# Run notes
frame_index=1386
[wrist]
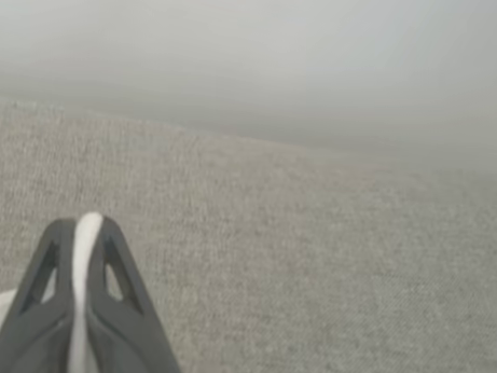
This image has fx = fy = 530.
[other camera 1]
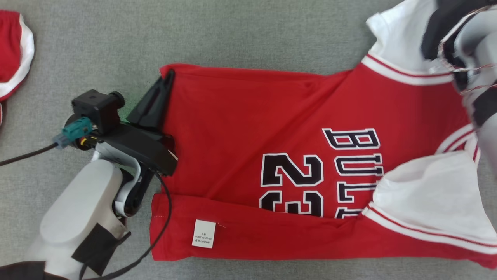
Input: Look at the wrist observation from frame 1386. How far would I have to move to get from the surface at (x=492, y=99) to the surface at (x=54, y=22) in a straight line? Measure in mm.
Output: About 277 mm
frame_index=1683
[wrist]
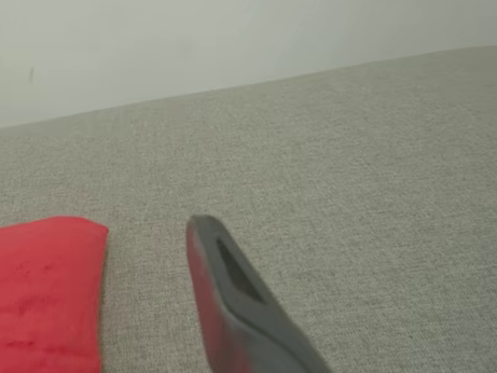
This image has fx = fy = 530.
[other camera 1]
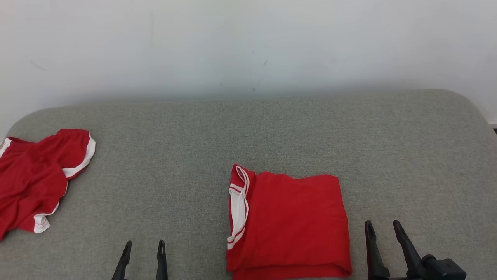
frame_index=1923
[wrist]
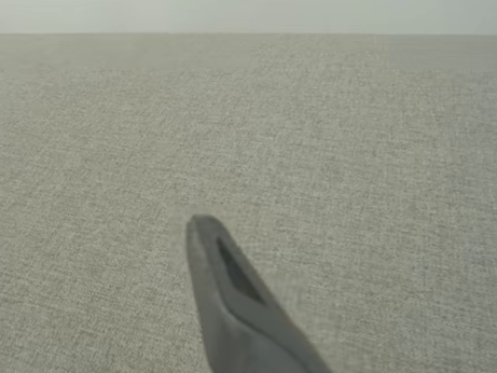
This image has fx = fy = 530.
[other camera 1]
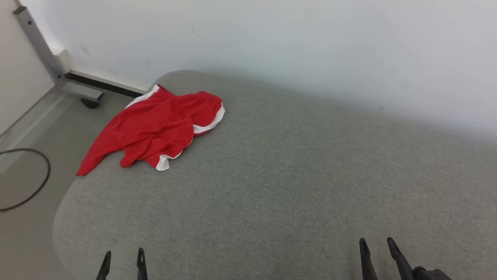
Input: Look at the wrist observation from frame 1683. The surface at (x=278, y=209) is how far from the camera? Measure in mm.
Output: About 293 mm
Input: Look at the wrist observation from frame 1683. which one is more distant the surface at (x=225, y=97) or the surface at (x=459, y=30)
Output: The surface at (x=459, y=30)
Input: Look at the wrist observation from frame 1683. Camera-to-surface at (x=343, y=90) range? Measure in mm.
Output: About 444 mm
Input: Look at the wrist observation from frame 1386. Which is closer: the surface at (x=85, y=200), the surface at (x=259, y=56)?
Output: The surface at (x=85, y=200)
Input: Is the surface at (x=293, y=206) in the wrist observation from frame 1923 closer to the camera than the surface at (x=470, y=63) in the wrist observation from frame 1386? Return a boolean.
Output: True
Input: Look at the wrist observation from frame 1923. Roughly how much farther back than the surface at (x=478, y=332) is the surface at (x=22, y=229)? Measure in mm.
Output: About 33 mm
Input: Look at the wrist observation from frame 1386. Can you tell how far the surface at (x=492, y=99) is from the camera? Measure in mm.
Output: About 382 mm
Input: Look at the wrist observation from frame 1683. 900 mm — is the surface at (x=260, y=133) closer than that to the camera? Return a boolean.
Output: True
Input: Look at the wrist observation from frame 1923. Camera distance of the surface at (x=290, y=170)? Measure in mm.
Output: About 245 mm
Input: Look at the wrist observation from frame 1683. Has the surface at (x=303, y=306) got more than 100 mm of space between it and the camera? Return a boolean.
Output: True
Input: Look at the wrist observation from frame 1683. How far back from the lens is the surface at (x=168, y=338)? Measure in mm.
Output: About 218 mm
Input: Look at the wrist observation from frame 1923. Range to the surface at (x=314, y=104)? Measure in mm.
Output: About 296 mm
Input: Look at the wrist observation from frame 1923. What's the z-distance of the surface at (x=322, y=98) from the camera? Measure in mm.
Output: About 301 mm
